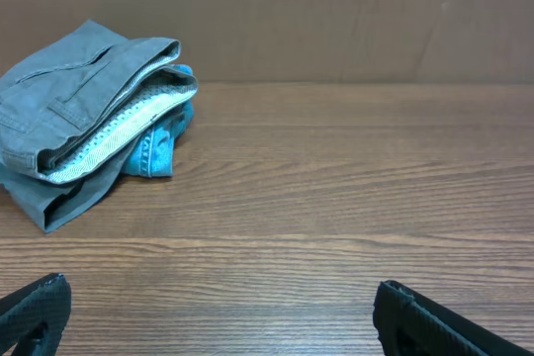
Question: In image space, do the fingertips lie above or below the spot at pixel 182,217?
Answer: below

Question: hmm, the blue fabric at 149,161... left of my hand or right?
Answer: left

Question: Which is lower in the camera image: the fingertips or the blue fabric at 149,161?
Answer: the fingertips

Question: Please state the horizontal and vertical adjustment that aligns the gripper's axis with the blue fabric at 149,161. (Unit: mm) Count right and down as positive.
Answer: (-83, 68)

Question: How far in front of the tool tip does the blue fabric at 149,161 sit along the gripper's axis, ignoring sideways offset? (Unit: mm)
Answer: 258

